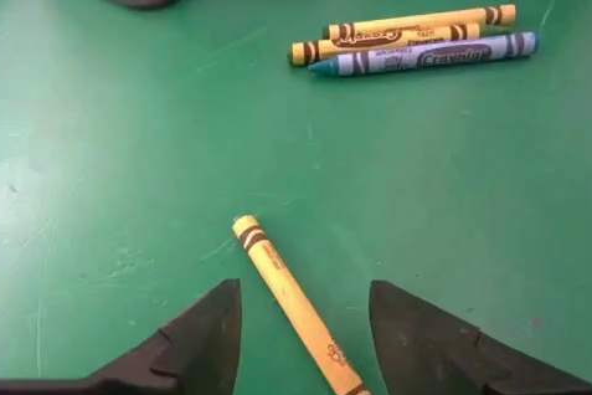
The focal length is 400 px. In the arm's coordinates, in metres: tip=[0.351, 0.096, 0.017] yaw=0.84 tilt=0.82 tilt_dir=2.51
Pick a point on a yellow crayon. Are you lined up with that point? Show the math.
Yellow crayon: pixel (297, 324)
Going straight down, the gripper lands at: (309, 314)
Gap right in the image ≈ -0.004 m
Gap up in the image ≈ -0.003 m
Image right, in the arm's axes = (cos(yaw), sin(yaw)) = (cos(0.84), sin(0.84)) = (0.667, 0.745)
Image up, in the arm's axes = (-sin(yaw), cos(yaw)) = (-0.745, 0.667)
Move = gap right * image right + gap up * image up = -0.004 * (0.667, 0.745) + (-0.003) * (-0.745, 0.667) = (0.000, -0.005) m
Goal = tip + move = (0.351, 0.096) + (0.000, -0.005) = (0.351, 0.091) m
Length of the move = sqrt(0.000^2 + (-0.005)^2) = 0.005 m
Lined up (within 0.02 m)? 0.005 < 0.02, so yes
